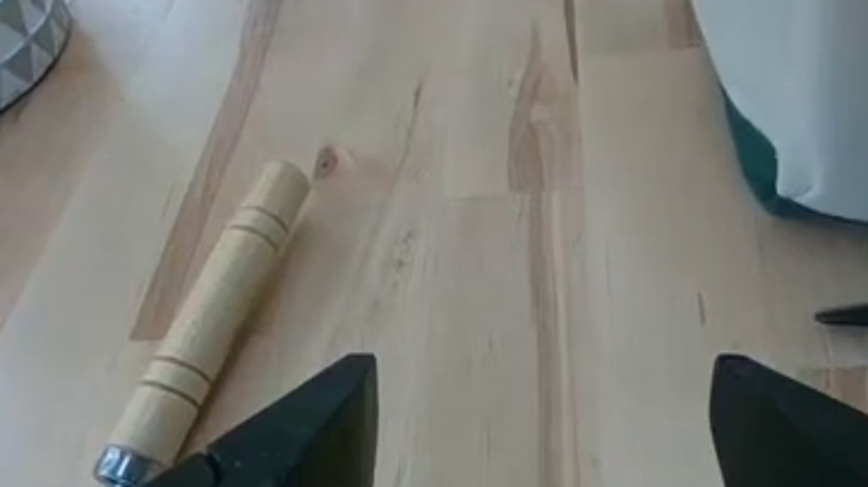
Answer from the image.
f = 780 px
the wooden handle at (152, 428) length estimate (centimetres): 9
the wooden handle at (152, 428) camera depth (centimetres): 19
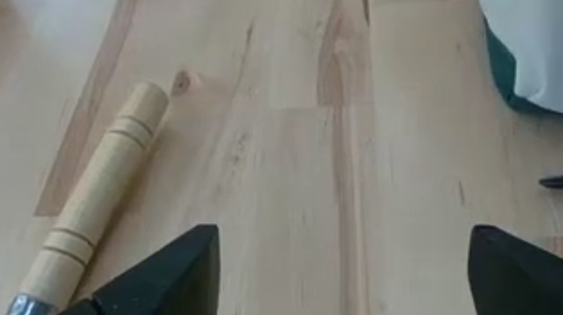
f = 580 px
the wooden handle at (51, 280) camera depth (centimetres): 19
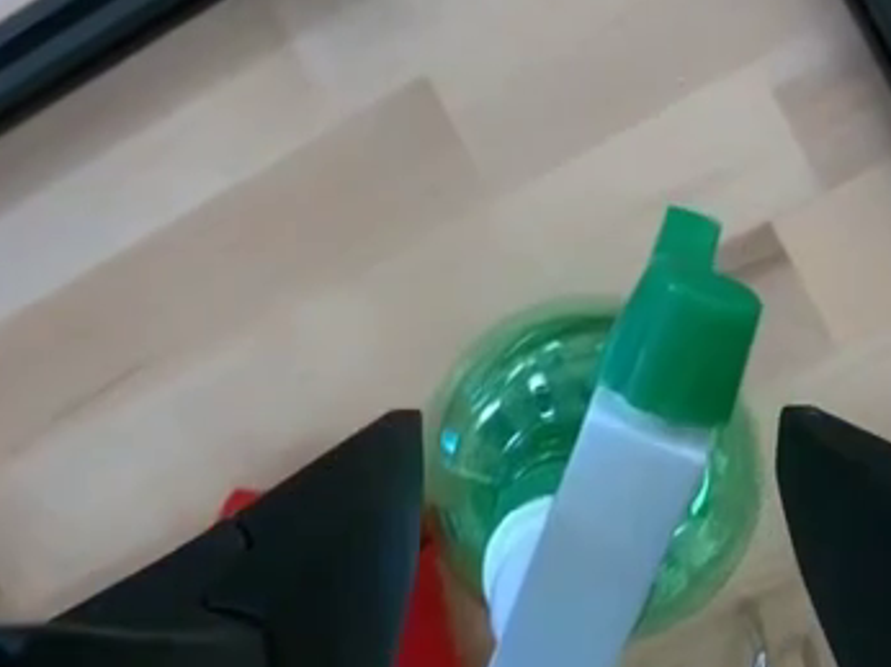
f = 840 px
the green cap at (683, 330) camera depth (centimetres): 9
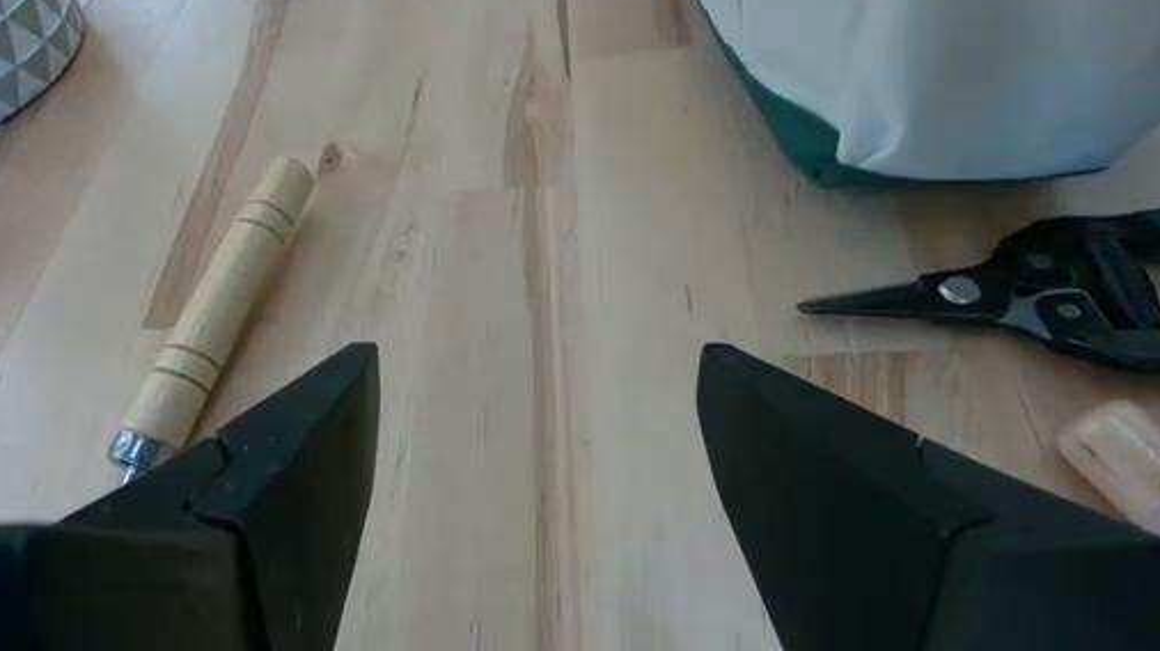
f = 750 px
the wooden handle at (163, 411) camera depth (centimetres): 19
